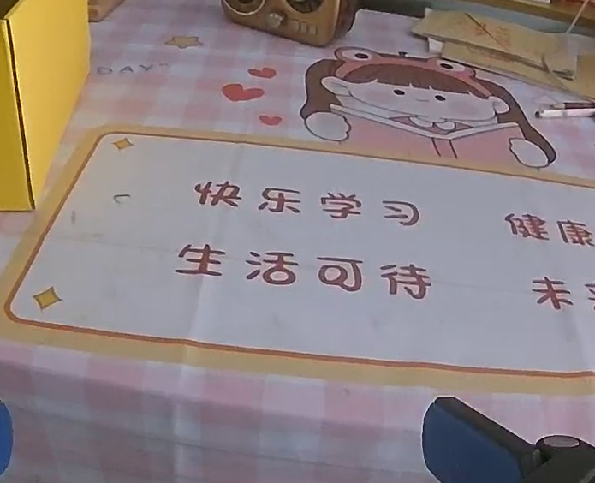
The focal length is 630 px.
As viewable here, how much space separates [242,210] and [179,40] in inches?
11.08

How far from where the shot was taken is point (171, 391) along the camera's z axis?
0.866 feet

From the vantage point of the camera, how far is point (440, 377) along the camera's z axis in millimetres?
287

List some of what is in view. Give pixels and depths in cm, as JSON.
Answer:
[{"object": "printed cartoon desk mat", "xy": [393, 247], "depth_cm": 36.1}]

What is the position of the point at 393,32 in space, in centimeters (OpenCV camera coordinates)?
(10.8, -22.5, 66.4)

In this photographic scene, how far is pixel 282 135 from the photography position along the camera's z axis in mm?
448

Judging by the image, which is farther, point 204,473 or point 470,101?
point 470,101

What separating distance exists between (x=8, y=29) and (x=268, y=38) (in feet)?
1.178

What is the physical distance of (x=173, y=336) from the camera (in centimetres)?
28.8

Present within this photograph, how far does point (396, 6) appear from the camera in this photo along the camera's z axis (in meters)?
0.766

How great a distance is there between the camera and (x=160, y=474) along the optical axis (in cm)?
28.5

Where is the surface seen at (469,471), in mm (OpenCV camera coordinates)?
(32, 41, 109)

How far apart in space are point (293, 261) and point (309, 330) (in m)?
0.051

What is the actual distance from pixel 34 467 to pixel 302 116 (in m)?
0.311

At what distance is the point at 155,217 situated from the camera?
358mm

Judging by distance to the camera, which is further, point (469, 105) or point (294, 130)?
point (469, 105)

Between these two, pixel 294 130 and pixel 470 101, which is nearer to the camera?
pixel 294 130

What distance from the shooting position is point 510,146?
48.0cm
